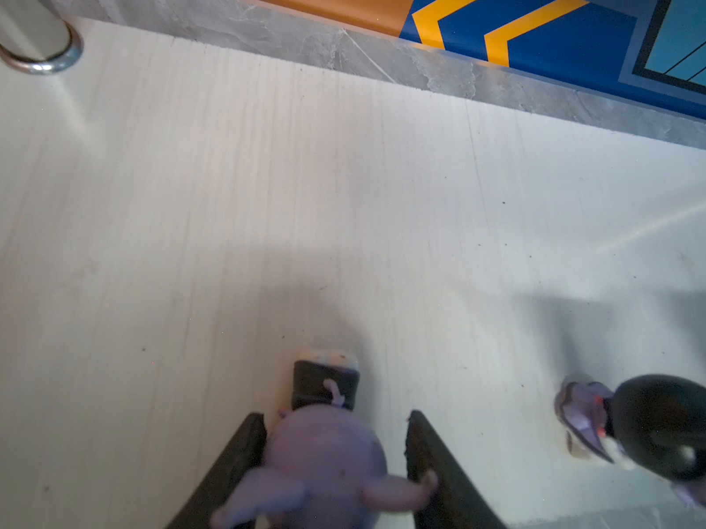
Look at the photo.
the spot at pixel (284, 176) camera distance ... 0.134 m
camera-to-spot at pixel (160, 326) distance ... 0.103 m
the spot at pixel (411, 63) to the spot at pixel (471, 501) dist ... 0.312 m
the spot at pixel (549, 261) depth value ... 0.163 m
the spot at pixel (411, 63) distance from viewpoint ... 0.280 m
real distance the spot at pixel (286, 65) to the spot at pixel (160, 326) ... 0.134 m
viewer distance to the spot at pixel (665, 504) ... 0.141 m
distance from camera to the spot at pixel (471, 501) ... 0.064 m
